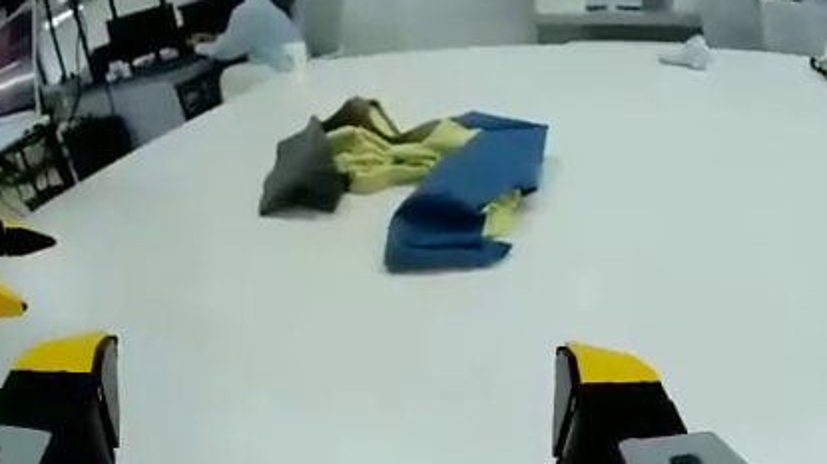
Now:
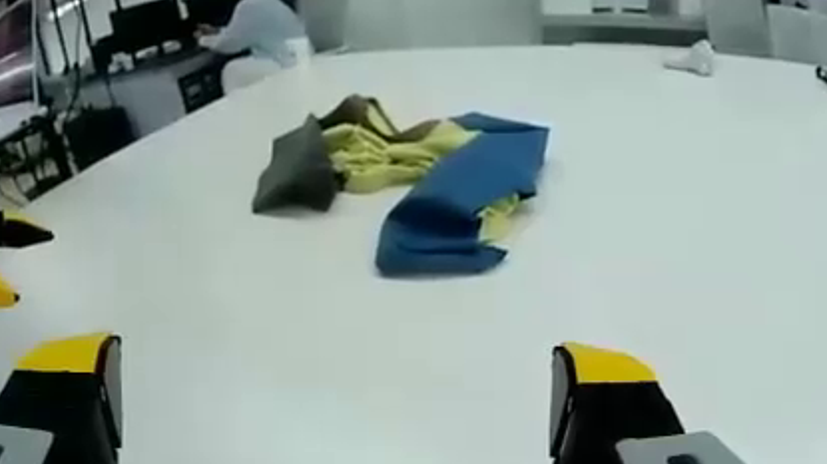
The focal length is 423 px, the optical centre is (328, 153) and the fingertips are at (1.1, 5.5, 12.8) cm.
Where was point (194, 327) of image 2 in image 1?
[204, 328]
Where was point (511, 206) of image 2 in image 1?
[513, 201]
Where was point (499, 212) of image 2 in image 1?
[502, 207]
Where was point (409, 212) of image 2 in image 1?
[414, 209]
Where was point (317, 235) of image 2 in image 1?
[323, 236]
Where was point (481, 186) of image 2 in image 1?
[483, 182]
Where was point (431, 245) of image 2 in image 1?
[437, 241]
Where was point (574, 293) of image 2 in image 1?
[577, 285]
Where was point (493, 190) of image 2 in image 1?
[495, 186]
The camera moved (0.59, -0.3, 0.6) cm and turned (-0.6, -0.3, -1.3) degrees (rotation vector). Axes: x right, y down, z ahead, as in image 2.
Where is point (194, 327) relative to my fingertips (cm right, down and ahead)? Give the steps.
In image 1: (204, 328)
Lens distortion: too large to triangulate
Estimated depth: about 29.3 cm
Right of the camera: about -10.2 cm
Down from the camera: about 13.3 cm
Offset = (right, down, depth) - fingertips = (-10.2, 13.3, 29.3) - (1.1, 5.5, 12.8) = (-11.3, 7.8, 16.5) cm
Between the fingers? no
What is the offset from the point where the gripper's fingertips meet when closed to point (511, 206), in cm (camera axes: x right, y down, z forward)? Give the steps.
In image 1: (513, 201)
Lens distortion: small
With the camera's turn undone = (513, 201) rotated by (0.6, 0.3, 1.3) degrees = (514, 201)
Shift in y = 201 - 206 = -5 px, too small to triangulate
Estimated depth: about 34.8 cm
Right of the camera: about 16.2 cm
Down from the camera: about 4.6 cm
Offset = (right, down, depth) - fingertips = (16.2, 4.6, 34.8) - (1.1, 5.5, 12.8) = (15.1, -0.9, 22.0) cm
Between the fingers? no
